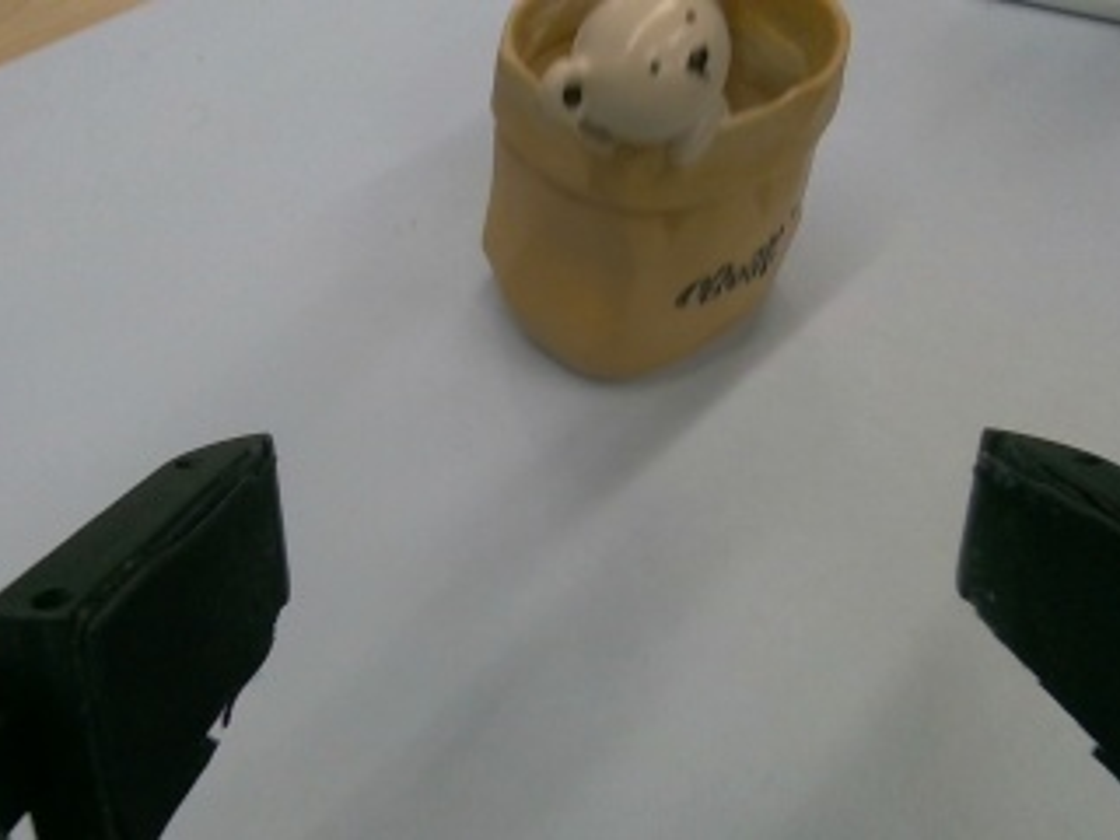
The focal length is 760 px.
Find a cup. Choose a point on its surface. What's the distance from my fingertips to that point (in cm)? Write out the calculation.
Where the fingertips would meet: pixel (608, 471), depth ≈ 11.4 cm
Cup: pixel (656, 211), depth ≈ 15.8 cm
Forward = object depth - fingertip depth = 15.8 - 11.4 = 4.4 cm
Right of the fingertips ≈ 1.4 cm
Down from the fingertips ≈ -5.1 cm
Distance = sqrt(forward^2 + right^2 + down^2) = sqrt(4.4^2 + 1.4^2 + (-5.1)^2) = 6.9 cm
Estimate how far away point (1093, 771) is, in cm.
15.7
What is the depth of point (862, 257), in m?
0.234
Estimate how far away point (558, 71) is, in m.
0.128
